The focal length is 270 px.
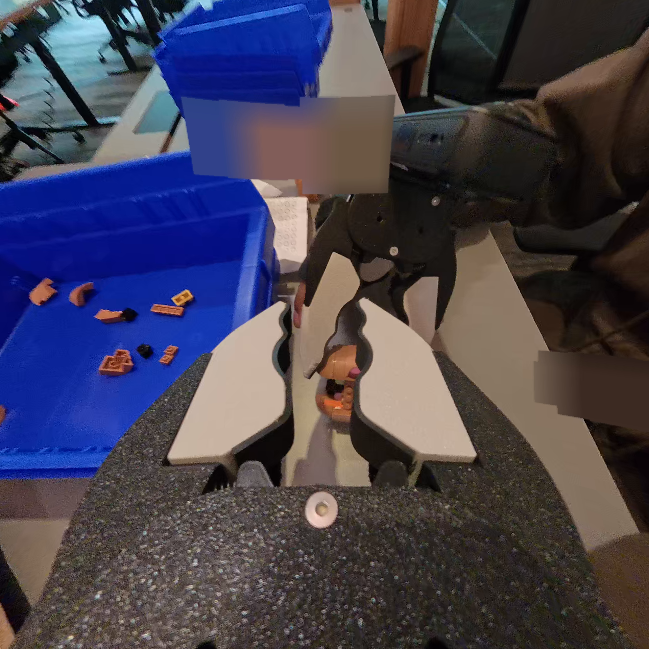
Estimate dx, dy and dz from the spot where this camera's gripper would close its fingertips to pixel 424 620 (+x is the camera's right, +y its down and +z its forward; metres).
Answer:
(0.015, 0.051, -0.106)

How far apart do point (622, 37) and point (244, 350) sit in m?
0.891

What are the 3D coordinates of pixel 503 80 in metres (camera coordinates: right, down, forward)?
(0.402, -0.547, 0.610)

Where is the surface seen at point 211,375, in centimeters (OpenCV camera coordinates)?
(-3.5, 1.6, 8.4)

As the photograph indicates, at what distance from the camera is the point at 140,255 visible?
27.6 centimetres

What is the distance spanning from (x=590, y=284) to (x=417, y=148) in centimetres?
55.9

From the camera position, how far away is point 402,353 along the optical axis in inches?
3.66

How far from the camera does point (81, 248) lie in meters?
0.269

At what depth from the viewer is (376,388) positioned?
7.9 cm

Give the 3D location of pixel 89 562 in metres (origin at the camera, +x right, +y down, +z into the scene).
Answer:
(-0.040, 0.041, 0.047)

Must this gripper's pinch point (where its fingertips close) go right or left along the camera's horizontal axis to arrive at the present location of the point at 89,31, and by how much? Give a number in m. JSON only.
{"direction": "left", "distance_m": 3.384}

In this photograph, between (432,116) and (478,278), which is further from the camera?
(478,278)

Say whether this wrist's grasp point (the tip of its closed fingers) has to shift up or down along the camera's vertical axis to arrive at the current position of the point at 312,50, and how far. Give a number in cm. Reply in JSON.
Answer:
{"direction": "up", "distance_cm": 48.5}

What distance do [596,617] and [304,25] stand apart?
700 mm

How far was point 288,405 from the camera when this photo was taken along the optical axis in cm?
7.5

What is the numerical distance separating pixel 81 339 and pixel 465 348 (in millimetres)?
375

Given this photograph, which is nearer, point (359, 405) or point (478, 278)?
point (359, 405)

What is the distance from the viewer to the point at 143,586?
1.62 inches

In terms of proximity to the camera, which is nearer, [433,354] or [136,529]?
[136,529]

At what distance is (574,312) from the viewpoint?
437 mm

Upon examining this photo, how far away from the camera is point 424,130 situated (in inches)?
4.66

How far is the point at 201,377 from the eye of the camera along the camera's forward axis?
0.083 meters

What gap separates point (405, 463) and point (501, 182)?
0.345 feet

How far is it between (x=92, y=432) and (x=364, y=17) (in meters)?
1.556

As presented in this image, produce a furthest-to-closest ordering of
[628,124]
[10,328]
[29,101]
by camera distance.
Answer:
[29,101], [10,328], [628,124]

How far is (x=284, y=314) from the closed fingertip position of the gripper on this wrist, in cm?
3.3

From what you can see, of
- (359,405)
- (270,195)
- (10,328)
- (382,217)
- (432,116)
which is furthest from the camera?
(270,195)
